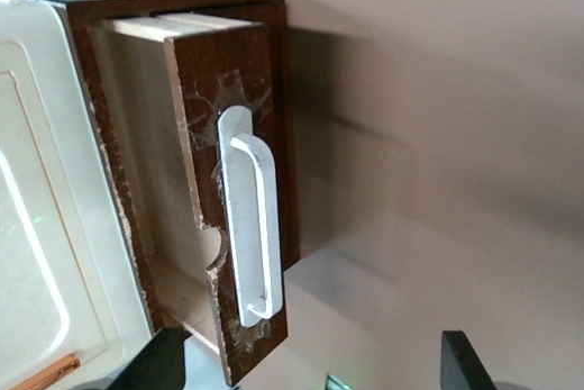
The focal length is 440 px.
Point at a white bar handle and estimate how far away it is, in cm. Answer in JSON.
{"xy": [254, 229], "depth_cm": 35.6}
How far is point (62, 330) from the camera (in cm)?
37.7
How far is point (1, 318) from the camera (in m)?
0.338
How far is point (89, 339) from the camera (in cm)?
39.9
